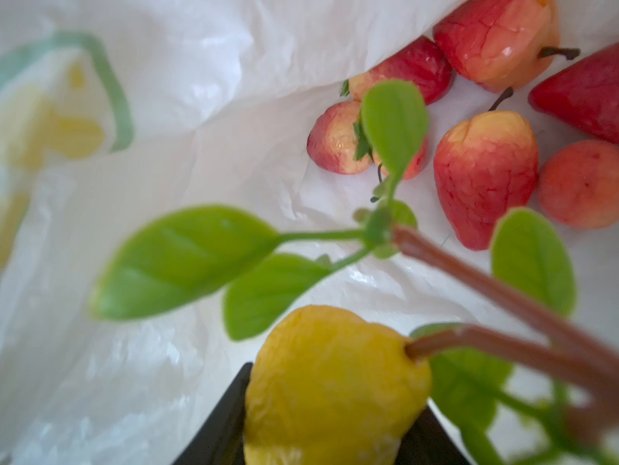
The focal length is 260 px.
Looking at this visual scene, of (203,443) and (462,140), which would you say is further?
(462,140)

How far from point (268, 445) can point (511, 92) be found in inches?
8.34

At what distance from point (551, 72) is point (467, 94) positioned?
0.046 m

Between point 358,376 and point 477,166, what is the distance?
13.1 centimetres

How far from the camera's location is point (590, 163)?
0.397ft

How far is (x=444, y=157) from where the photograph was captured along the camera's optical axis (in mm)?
151

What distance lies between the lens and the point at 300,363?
0.067 meters

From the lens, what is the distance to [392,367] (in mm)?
67

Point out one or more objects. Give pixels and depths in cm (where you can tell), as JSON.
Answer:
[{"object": "yellow pear", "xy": [327, 362]}, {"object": "round orange-pink fruit", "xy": [587, 185], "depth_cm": 12.1}]

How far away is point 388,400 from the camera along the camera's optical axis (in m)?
0.062

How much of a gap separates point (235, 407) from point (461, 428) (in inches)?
3.11

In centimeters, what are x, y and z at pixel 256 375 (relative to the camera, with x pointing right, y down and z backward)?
(-1.4, 3.7, -7.3)

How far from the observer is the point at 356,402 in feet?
0.203

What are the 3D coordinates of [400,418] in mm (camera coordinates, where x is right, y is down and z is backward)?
(22, 41, -62)

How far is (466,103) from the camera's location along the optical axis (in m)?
0.182

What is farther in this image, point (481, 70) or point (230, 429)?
point (481, 70)

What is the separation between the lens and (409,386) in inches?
2.59
